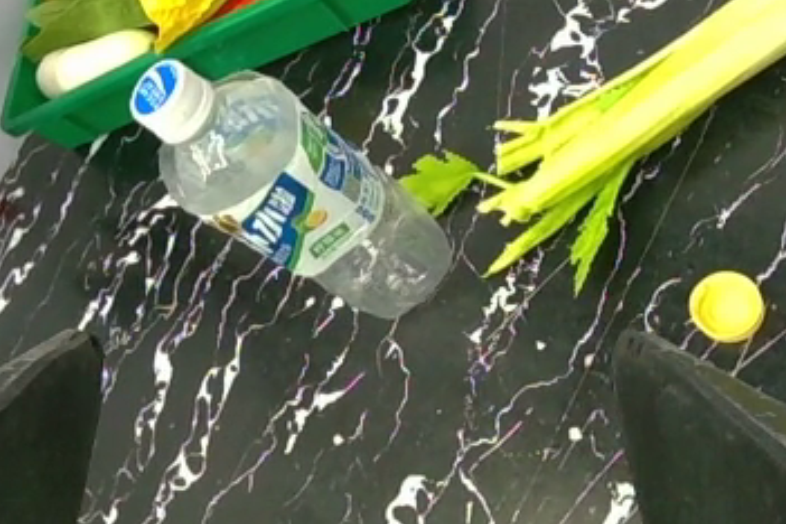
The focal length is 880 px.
Question: If I want to set a napkin beside the bottle @ x=251, y=164 on the side facing the yellow cap @ x=728, y=310, which side of the bottle @ x=251, y=164 is that in the image, left or right?
Answer: right

Question: If the robot collected items in top-down order as shown in the photo, which of the yellow cap @ x=728, y=310 or the bottle @ x=251, y=164 would be collected later?
Answer: the yellow cap

Question: Seen from the wrist camera, if the arm fetches the bottle @ x=251, y=164 and brings it back to the gripper's starting point, is the trip back a move to the left?
Answer: no

